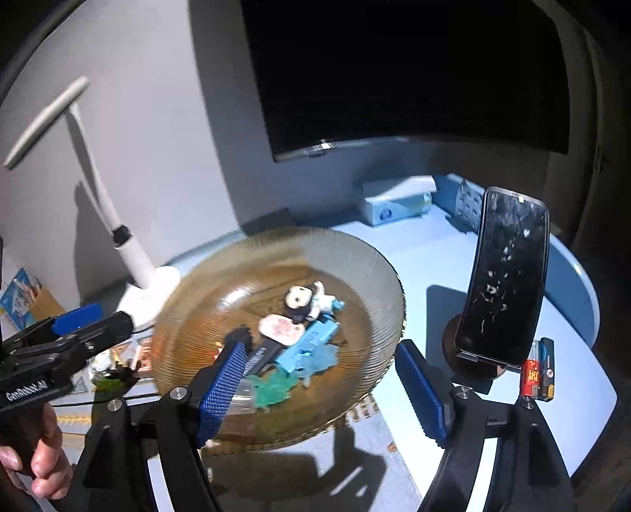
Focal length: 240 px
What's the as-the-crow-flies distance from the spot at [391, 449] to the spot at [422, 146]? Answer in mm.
Approximately 538 mm.
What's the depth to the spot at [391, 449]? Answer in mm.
Approximately 168 mm.
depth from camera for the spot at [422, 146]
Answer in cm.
Approximately 43.6 cm.
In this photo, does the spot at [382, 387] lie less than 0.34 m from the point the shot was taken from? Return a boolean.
True
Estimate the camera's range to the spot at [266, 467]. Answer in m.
Approximately 0.171 m.
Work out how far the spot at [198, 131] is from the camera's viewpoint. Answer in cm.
Approximately 31.9 cm.
